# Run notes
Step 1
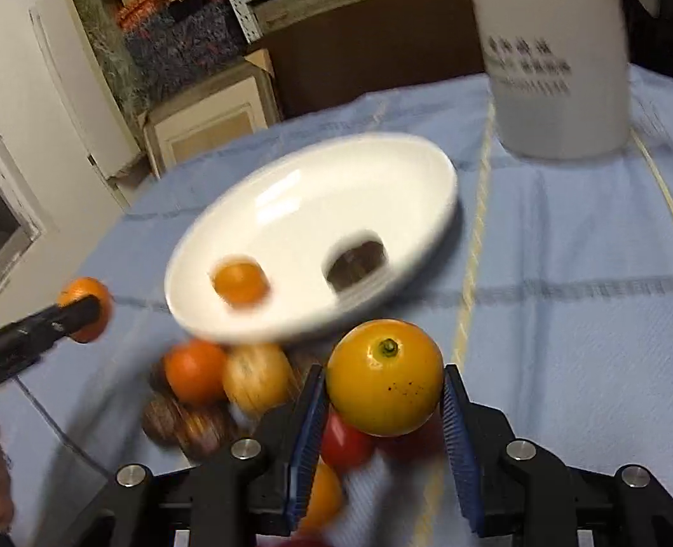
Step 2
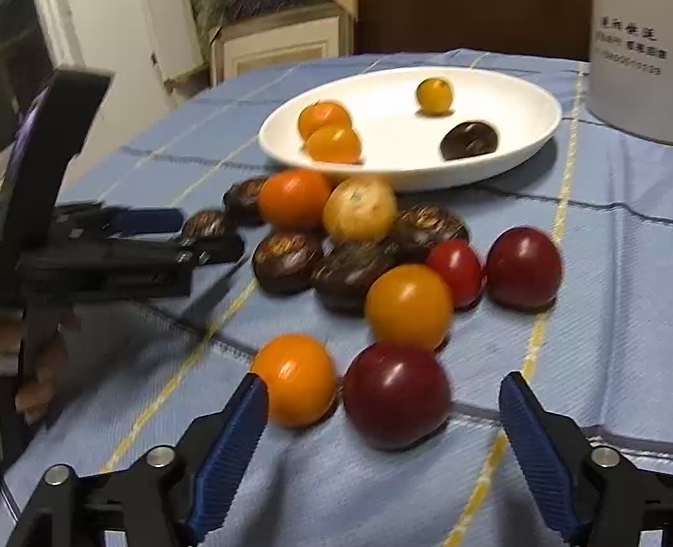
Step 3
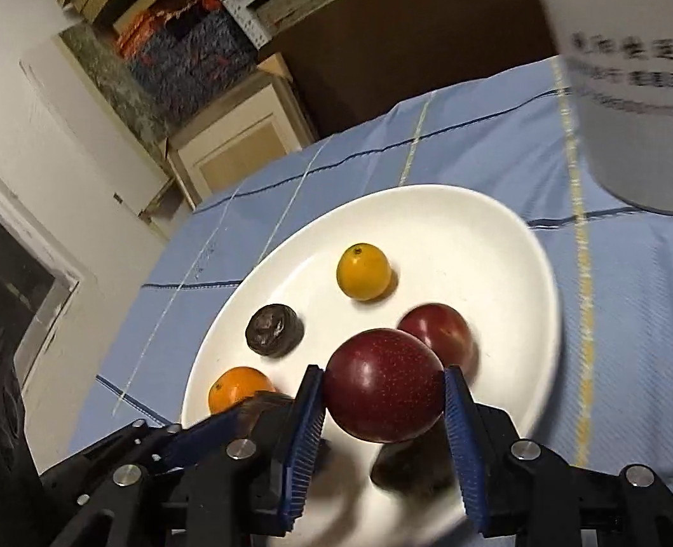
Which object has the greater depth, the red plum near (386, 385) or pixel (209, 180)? pixel (209, 180)
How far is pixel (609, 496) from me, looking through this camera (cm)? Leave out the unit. 6
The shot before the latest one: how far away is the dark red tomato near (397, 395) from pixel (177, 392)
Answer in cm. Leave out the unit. 12
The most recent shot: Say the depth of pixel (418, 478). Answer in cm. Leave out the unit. 14
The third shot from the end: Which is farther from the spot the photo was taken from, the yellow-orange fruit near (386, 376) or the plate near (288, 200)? plate
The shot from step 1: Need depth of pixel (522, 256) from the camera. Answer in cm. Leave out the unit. 23
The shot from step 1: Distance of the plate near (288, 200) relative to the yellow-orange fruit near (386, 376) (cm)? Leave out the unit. 32
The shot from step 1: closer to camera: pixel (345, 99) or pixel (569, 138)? pixel (569, 138)
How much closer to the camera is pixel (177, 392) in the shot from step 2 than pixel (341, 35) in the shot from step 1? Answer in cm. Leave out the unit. 82
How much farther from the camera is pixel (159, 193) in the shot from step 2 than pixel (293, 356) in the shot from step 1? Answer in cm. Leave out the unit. 12
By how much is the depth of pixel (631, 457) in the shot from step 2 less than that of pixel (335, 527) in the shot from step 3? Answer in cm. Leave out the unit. 6
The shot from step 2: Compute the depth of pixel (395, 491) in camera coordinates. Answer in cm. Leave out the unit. 13
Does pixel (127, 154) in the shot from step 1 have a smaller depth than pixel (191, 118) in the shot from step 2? no
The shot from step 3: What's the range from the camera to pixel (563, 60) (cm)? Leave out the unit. 18
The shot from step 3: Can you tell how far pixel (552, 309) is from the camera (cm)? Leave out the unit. 15
